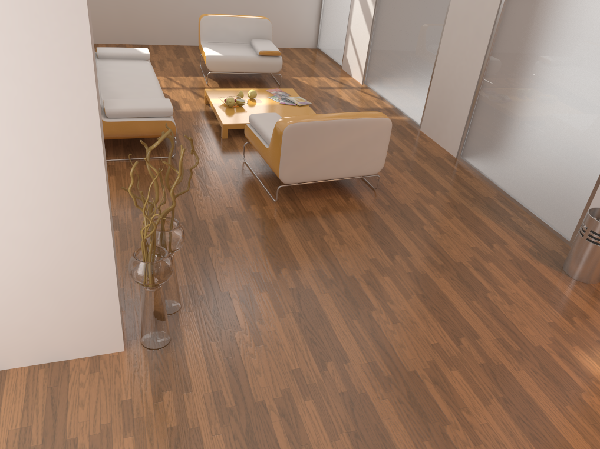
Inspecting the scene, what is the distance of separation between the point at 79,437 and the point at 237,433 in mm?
647

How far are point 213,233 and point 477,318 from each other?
176cm

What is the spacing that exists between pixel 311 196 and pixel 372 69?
10.3 feet

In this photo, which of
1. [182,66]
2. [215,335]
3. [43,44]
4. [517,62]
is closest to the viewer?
[43,44]

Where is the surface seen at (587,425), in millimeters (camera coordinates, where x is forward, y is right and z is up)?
(2481, 1364, -954)

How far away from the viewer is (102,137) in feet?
6.83

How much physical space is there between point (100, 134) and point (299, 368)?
1441 mm

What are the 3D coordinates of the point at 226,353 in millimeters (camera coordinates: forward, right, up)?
(2638, -370, -652)

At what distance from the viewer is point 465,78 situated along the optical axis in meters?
4.83

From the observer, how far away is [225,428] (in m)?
2.27

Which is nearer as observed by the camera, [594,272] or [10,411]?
[10,411]

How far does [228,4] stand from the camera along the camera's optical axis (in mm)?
7515

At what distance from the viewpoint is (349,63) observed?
716 centimetres

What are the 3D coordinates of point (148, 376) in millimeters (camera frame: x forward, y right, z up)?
(2466, -716, -718)

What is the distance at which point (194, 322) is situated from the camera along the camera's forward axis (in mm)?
2799

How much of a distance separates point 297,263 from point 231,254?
0.43 meters

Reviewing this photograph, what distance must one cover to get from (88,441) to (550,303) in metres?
2.71

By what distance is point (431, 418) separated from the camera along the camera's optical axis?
242 cm

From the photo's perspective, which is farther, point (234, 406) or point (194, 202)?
point (194, 202)

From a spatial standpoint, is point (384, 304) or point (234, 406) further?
point (384, 304)

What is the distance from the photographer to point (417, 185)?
4478 millimetres

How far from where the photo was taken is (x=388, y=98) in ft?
20.6

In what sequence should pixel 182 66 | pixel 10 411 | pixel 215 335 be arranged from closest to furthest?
pixel 10 411
pixel 215 335
pixel 182 66
